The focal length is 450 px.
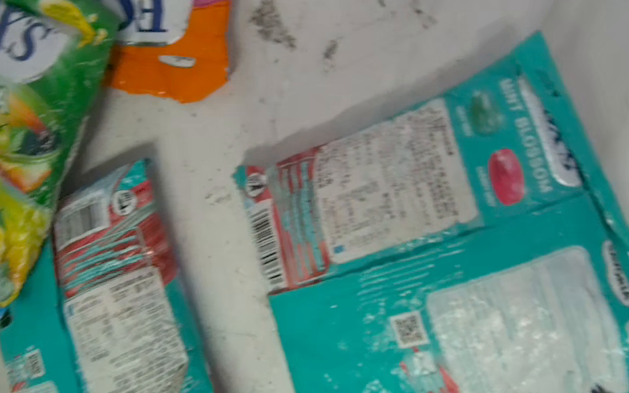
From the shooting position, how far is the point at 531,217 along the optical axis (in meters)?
0.150

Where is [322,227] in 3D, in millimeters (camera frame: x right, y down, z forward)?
(4, 11, 182)

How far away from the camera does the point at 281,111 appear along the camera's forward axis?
0.704 feet

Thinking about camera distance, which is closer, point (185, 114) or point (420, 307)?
point (420, 307)

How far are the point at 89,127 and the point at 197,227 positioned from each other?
0.083 m

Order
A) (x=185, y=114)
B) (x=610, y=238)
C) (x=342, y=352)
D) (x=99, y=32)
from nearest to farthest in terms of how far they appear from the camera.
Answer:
(x=610, y=238), (x=342, y=352), (x=99, y=32), (x=185, y=114)

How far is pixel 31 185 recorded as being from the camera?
222 mm

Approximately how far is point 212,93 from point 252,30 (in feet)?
0.117

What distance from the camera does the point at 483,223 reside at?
0.156 metres

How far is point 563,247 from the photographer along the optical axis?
0.149 m

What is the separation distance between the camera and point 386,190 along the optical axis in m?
0.171

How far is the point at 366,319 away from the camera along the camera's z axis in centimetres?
17.7

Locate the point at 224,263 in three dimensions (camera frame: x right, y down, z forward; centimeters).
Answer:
(-4.4, 3.1, 23.6)

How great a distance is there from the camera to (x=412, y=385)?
174 mm

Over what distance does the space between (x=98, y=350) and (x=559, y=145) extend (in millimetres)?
220

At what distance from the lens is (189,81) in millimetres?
224

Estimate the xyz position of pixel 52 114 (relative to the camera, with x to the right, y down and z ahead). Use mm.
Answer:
(-117, -35, 215)

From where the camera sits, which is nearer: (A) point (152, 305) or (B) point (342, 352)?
(B) point (342, 352)

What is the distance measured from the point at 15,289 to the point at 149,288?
0.063m

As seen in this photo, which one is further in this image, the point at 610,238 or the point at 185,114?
the point at 185,114

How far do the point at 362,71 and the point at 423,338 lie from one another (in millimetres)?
109

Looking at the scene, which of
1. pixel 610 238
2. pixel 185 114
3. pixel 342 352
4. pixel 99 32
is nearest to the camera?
pixel 610 238

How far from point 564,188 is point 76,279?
22.3 cm
